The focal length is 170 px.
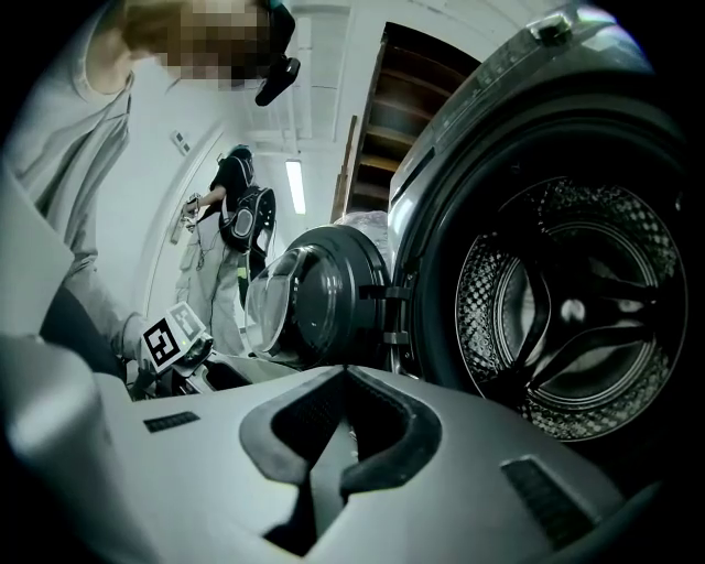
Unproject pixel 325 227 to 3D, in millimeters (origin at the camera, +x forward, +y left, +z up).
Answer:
(427, 61, 151)

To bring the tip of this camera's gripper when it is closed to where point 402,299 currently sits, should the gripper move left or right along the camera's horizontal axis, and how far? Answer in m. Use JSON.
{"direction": "right", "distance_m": 0.102}

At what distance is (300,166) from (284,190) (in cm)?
74.2

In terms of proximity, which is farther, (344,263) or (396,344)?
(344,263)

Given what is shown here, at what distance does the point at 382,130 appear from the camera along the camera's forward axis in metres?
1.12

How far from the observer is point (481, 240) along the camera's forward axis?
241 millimetres

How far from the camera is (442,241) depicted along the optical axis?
232 millimetres

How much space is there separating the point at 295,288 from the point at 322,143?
2168 mm

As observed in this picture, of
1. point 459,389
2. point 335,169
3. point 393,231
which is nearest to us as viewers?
point 459,389

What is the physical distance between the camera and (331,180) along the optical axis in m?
2.24

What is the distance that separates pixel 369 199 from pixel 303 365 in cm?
164.3

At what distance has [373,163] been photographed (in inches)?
51.22

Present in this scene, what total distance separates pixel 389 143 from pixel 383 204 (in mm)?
594

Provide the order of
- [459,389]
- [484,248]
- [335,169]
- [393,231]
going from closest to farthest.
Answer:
[459,389]
[484,248]
[393,231]
[335,169]

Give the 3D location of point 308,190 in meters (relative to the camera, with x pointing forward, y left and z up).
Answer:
(2.479, 0.648, 1.545)

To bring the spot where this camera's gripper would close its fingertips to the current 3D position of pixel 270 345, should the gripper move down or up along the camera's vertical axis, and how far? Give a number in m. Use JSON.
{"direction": "down", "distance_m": 0.072}

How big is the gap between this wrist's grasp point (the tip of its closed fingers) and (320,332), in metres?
0.23

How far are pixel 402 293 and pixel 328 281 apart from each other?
151 mm

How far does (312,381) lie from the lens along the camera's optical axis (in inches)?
3.35

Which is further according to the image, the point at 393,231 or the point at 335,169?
the point at 335,169

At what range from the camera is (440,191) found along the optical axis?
0.23m

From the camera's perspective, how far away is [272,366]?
14.57 inches

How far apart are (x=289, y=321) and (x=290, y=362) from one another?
0.12 metres

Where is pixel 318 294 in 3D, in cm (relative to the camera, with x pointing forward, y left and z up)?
(34.2, 6.2, -2.3)

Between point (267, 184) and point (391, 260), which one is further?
point (267, 184)

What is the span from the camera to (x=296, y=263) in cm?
34.0

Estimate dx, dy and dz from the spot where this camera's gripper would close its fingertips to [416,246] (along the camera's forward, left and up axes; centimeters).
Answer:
(17.5, -13.0, 12.1)
